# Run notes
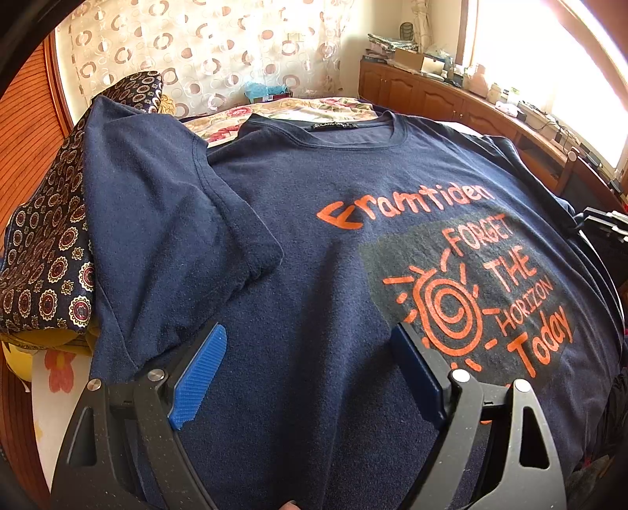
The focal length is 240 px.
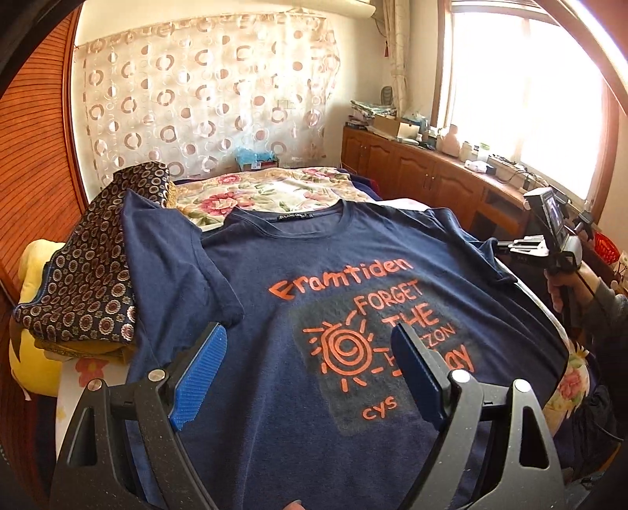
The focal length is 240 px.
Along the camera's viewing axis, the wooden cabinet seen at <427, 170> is 130.6 centimetres out.
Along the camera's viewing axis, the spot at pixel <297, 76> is 152.7 centimetres out.
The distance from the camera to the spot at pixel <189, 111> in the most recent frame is 140.4 centimetres.
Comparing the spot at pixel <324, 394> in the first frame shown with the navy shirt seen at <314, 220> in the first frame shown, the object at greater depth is the navy shirt seen at <314, 220> in the first frame shown.
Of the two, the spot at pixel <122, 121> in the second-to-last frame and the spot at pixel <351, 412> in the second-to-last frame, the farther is the spot at pixel <122, 121> in the second-to-last frame.
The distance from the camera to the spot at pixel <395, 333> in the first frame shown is 10.6 centimetres.
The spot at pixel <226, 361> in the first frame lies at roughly 10.4 centimetres from the camera.
